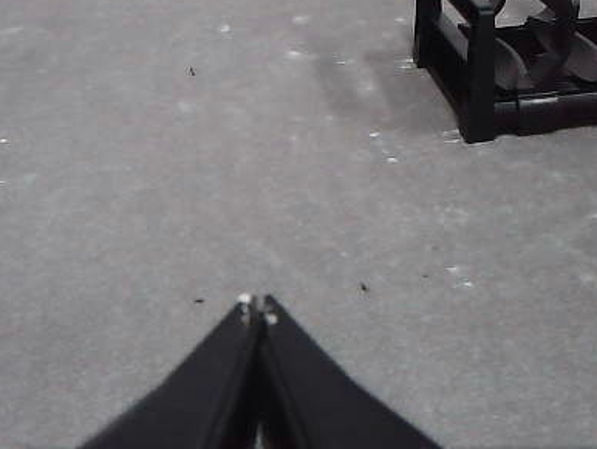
<question>Checking: how far is the point at (10,104) from my camera right now in inches?</question>
<answer>18.6 inches from the camera.</answer>
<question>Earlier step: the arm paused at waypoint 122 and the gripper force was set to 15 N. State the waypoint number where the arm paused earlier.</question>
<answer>Waypoint 122</answer>
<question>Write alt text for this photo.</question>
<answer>A dark gripper points across a mostly bare grey surface, with part of a black rack at the upper right.</answer>
<question>please estimate depth for the plate rack at pixel (557,45)
Use inches.</question>
<answer>Approximately 15.6 inches.</answer>
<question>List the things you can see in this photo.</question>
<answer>A black rack, dark gripper fingers and a grey speckled surface with a few small dark specks are in view.</answer>
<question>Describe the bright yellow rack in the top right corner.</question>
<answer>The rack is black, not yellow.</answer>
<question>Check whether the distance from the camera to the point at (160,39) exceeds 10 inches. True or false?</question>
<answer>true</answer>
